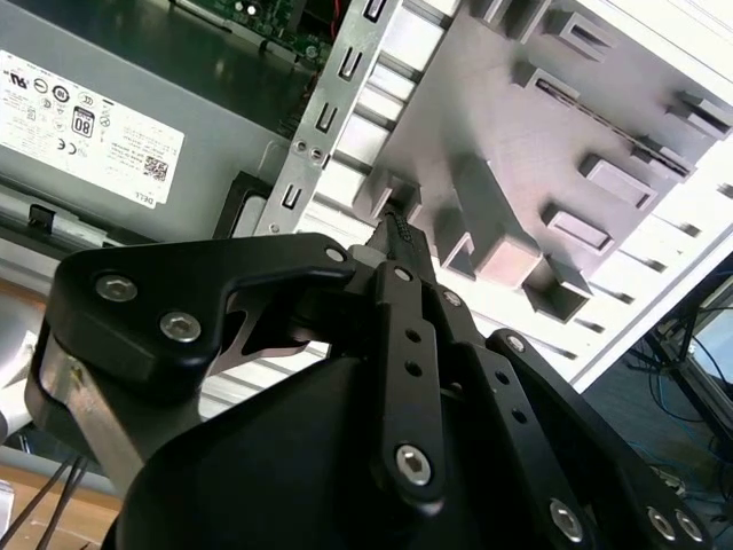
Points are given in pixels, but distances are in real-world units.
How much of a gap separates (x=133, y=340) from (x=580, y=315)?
43.8 cm

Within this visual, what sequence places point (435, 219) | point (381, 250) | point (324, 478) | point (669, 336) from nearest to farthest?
point (324, 478), point (381, 250), point (435, 219), point (669, 336)

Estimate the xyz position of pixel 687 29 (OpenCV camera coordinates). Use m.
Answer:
(0.217, -0.163, 0.301)

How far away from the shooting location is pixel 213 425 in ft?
0.22

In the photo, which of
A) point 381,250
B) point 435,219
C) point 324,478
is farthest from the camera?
point 435,219

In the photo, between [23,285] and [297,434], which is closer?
[297,434]

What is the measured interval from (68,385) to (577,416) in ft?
0.34

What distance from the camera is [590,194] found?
0.36 m

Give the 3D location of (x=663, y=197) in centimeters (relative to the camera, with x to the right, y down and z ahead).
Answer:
(23.9, -5.9, 36.0)

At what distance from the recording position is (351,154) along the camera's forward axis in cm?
36.0

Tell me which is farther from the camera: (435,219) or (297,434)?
(435,219)

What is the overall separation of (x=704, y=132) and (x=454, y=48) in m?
0.19

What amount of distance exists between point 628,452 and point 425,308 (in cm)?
5.8

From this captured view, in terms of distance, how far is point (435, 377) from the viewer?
0.289ft

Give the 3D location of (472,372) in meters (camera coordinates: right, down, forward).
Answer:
(0.023, 0.022, 0.099)

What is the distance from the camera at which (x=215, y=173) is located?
20.6 cm

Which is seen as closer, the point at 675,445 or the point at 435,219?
the point at 435,219

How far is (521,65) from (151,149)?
0.25 m

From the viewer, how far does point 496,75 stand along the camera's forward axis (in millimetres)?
320

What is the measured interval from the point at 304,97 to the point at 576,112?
20.4cm

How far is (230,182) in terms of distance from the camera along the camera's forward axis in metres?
0.21

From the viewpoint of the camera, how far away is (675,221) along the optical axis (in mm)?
380

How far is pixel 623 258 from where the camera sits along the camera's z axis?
400mm
